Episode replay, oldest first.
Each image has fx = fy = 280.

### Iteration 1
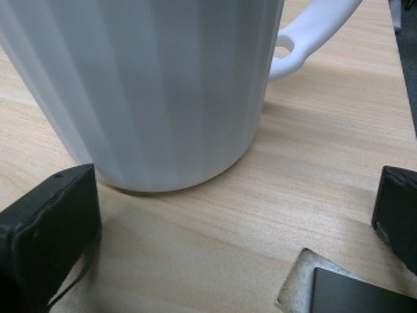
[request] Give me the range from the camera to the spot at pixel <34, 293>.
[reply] About 5.6 cm
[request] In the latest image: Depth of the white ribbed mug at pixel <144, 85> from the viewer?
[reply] About 6.7 cm
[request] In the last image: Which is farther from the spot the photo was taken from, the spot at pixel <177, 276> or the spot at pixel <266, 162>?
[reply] The spot at pixel <266, 162>

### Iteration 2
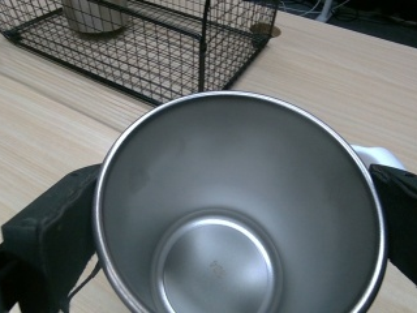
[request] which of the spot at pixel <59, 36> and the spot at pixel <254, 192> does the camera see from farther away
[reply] The spot at pixel <59, 36>
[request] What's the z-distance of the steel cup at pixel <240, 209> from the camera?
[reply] About 11.9 cm
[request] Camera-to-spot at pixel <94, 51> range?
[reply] About 38.2 cm
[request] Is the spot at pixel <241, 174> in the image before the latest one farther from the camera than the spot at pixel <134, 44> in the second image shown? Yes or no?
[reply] No
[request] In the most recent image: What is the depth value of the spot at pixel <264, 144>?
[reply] About 10.5 cm
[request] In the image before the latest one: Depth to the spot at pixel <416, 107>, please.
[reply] About 107.3 cm
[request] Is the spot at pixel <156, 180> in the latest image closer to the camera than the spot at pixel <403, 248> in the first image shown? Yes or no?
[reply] No
